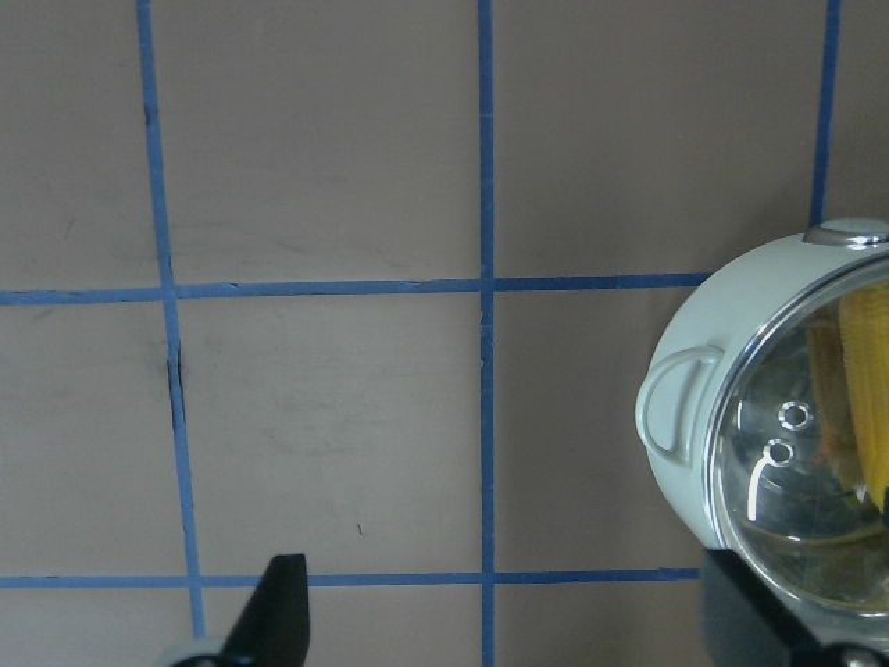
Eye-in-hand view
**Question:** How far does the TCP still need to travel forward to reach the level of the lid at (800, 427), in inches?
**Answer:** 11.0 inches

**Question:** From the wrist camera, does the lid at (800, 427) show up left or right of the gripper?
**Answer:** Right

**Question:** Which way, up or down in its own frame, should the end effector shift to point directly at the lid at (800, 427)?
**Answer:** Down

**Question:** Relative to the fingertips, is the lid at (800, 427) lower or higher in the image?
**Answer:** Higher

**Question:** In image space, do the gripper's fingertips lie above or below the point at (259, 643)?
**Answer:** Above

